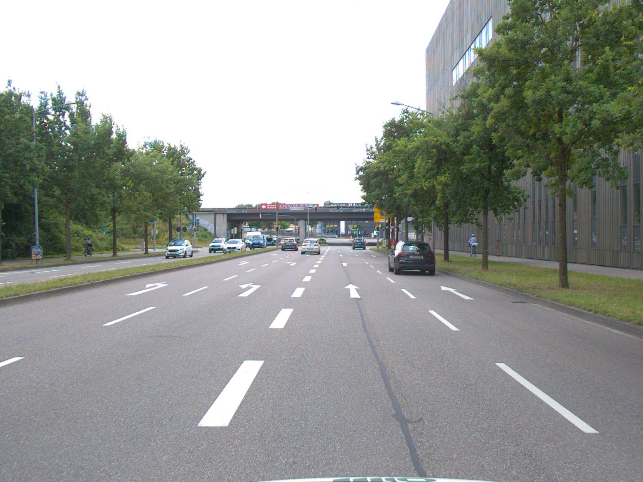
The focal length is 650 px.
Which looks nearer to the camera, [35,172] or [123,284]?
[123,284]

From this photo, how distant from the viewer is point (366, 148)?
69.0 metres

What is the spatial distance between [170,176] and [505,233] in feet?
115

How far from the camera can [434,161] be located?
29.5 metres

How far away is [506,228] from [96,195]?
31.5 metres

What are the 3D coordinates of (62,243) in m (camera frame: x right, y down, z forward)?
(-23.65, 0.22, 60.36)

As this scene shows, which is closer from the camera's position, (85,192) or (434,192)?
(434,192)

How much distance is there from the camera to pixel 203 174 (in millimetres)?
78487

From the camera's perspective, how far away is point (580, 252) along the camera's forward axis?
34738 millimetres

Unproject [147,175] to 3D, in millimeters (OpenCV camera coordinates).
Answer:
(-15311, -5542, 57961)

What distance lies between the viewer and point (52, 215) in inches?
2397

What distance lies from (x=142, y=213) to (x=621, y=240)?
147 ft

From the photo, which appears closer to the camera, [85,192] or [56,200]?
[85,192]

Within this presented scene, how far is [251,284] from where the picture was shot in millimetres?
20933

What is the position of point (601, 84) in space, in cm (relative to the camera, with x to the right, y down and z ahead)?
(707, -376, 1607)

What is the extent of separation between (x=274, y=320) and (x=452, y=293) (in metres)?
7.80

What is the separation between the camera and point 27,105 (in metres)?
46.4

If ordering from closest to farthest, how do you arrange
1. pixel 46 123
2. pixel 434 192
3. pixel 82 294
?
pixel 82 294 < pixel 434 192 < pixel 46 123

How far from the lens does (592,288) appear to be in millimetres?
17102

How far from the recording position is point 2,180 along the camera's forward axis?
36.3 metres

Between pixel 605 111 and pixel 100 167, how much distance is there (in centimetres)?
4003

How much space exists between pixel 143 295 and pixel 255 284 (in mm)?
4763

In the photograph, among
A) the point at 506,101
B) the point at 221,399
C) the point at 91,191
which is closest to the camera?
the point at 221,399
